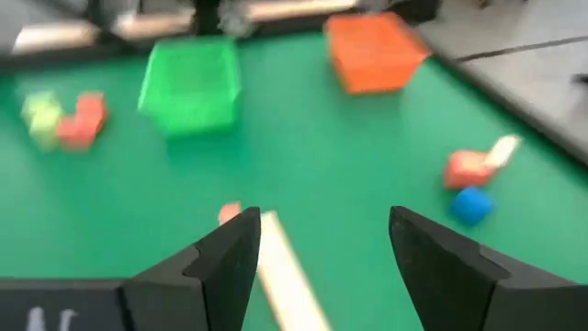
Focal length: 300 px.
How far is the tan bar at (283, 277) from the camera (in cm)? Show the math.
Physical span ≈ 3.6 cm
Opposite edges: (262, 288), (301, 269)
Apparent span = √((301 − 262)² + (288 − 269)²) = 43 px
Depth = focal length × physical span ÷ apparent span = 300 × 3.6 ÷ 43 = 25.1 cm
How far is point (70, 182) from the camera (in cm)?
32.5
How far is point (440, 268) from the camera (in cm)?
7.4
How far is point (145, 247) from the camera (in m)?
0.274
